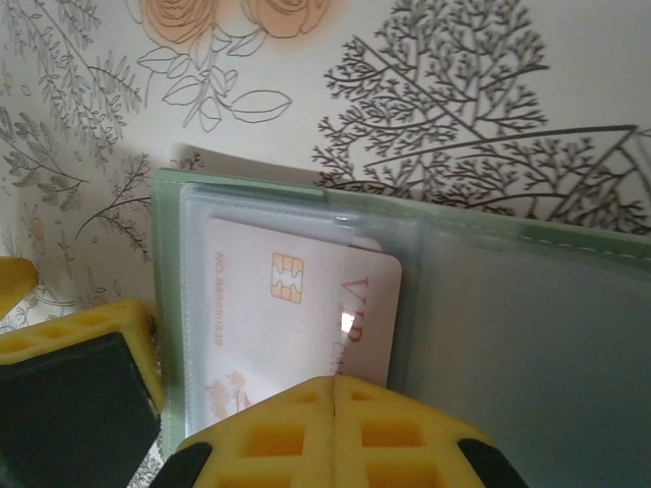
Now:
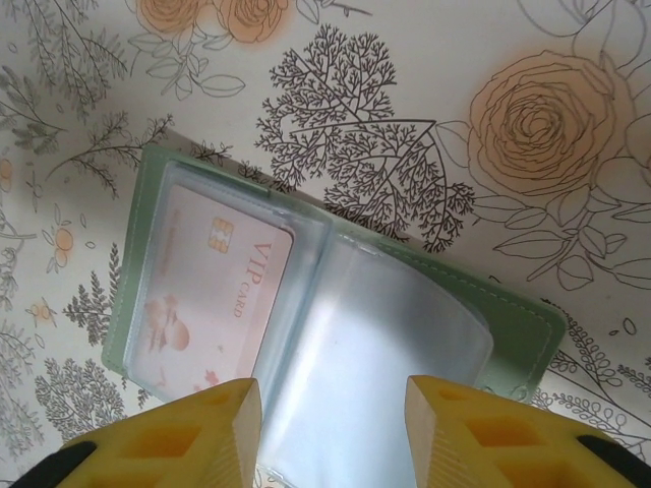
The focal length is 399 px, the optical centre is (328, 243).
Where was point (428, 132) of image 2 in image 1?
[621, 149]
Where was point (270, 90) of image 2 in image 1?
[327, 105]
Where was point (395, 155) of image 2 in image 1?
[553, 192]
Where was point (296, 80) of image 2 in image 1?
[367, 85]
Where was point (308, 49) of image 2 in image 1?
[382, 32]
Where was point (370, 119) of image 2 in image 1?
[501, 134]
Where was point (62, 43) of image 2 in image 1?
[70, 76]
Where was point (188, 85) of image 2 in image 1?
[215, 111]
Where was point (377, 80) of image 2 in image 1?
[510, 67]
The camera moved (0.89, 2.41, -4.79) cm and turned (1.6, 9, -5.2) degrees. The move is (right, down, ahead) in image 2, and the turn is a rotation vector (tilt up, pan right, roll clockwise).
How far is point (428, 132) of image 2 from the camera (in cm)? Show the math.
Same point in image 1: (621, 149)
Lens distortion: small
Corrected for the turn = (621, 149) rotated by (-1.6, -9, 5.2) degrees = (539, 190)
Parallax in x = 539 - 428 = 111 px
Pixels from centre = 539 - 328 = 211 px
Depth = (focal length × move right - pixels from centre × move ahead) / parallax = (399 × 0.89 - 211 × (-4.79)) / 111 = (355.11 - (-1010.69)) / 111 = 1365.8 / 111 = 12.3 cm
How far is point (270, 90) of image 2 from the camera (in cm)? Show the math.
Same point in image 1: (327, 105)
Lens distortion: small
Corrected for the turn = (327, 105) rotated by (-1.6, -9, 5.2) degrees = (276, 114)
Parallax in y = 114 - 90 = 24 px
Pixels from centre = 114 - 243 = -129 px
Depth = (focal length × move down - pixels from centre × move ahead) / parallax = (399 × 2.41 - (-129) × (-4.79)) / 24 = (961.59 - 617.91) / 24 = 343.68 / 24 = 14.3 cm
